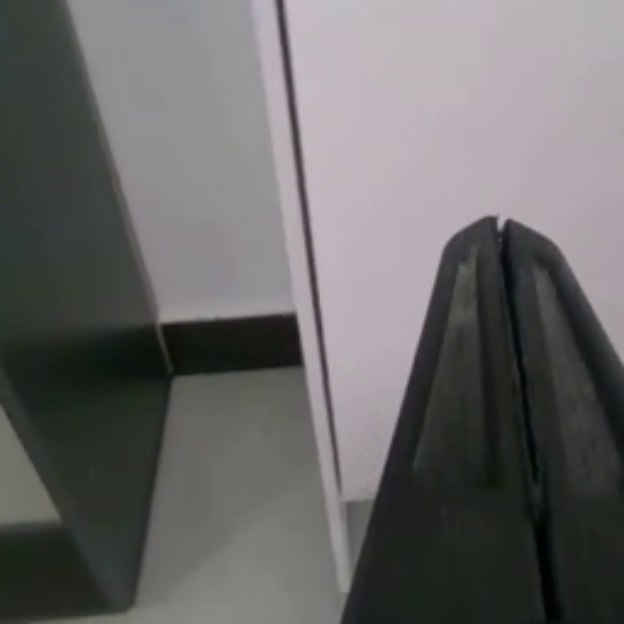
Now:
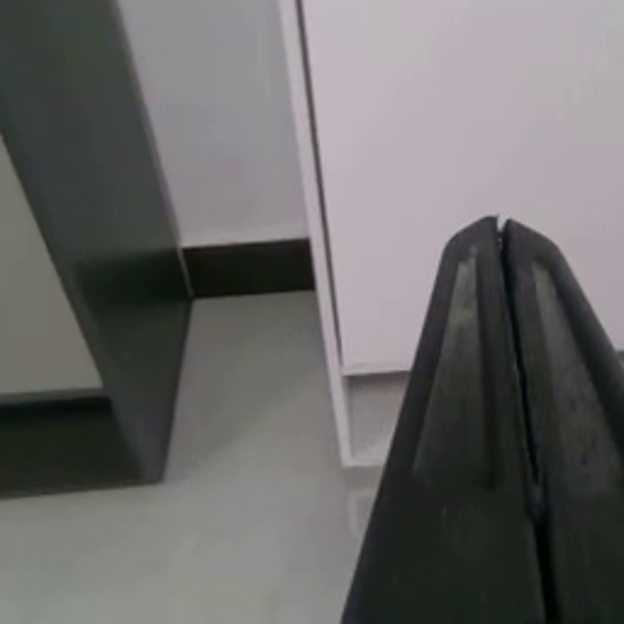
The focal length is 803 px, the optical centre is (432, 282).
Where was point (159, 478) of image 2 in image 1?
[129, 604]
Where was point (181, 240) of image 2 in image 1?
[159, 315]
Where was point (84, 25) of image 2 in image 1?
[38, 99]
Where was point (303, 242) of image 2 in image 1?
[291, 318]
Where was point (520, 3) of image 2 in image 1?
[563, 106]
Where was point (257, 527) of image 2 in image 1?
out of view
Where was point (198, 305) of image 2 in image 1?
[178, 385]
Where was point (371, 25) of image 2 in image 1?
[379, 134]
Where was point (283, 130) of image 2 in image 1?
[274, 199]
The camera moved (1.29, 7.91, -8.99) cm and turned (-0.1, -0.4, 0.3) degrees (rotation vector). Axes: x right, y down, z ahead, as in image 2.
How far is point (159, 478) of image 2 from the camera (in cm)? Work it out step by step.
In image 1: (129, 604)
Lens distortion: small
Corrected for the turn = (129, 604) rotated by (0.1, 0.4, -0.3) degrees = (137, 603)
Shift in y = 603 - 478 = 125 px
Pixels from centre = 603 - 282 = 321 px
Depth = (focal length · move down - pixels from centre · move ahead) / shift = (803 · 7.91 - 321 · (-8.99)) / 125 = (6351.73 - (-2885.79)) / 125 = 9237.52 / 125 = 73.9 cm
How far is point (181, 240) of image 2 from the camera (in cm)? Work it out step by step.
In image 1: (159, 315)
Lens distortion: small
Corrected for the turn = (159, 315) rotated by (0.1, 0.4, -0.3) degrees = (165, 315)
Shift in y = 315 - 240 = 75 px
Pixels from centre = 315 - 282 = 33 px
Depth = (focal length · move down - pixels from centre · move ahead) / shift = (803 · 7.91 - 33 · (-8.99)) / 75 = (6351.73 - (-296.67)) / 75 = 6648.4 / 75 = 88.6 cm
